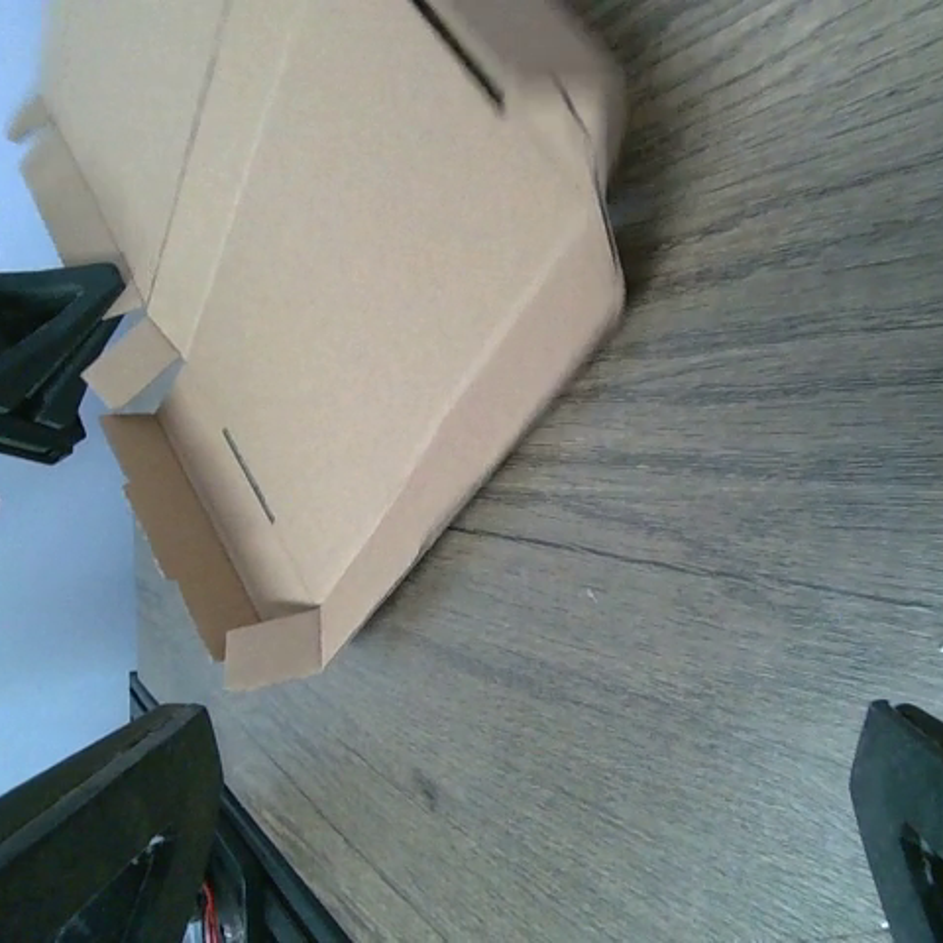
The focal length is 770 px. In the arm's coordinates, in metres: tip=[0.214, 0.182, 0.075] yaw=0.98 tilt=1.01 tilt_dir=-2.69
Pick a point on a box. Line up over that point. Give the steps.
Box: pixel (342, 195)
Spot straight below the gripper: (840, 669)
Offset right in the picture ≈ -0.152 m
Offset up in the picture ≈ 0.122 m
Picture right, in the arm's axes = (cos(yaw), sin(yaw)) = (cos(0.98), sin(0.98)) = (0.557, 0.830)
Picture up, in the arm's axes = (-sin(yaw), cos(yaw)) = (-0.830, 0.557)
Move = offset right * picture right + offset up * picture up = -0.152 * (0.557, 0.830) + 0.122 * (-0.830, 0.557) = (-0.186, -0.058) m
Target = tip + move = (0.214, 0.182) + (-0.186, -0.058) = (0.028, 0.124) m
Distance to move = sqrt((-0.186)^2 + (-0.058)^2) = 0.195 m
Lined up already (within 0.02 m)? 0.195 >= 0.02, so no
